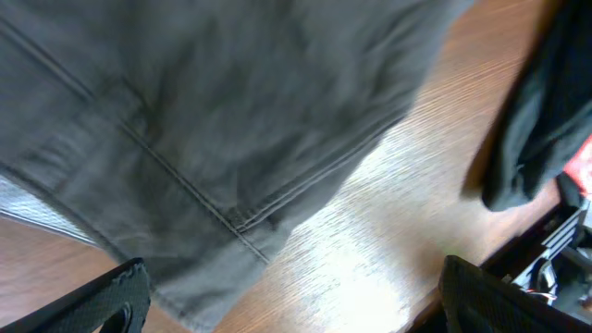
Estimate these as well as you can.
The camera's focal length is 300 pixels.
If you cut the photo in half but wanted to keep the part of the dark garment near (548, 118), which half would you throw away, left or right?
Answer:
Left.
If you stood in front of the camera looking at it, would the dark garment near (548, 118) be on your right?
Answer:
No.
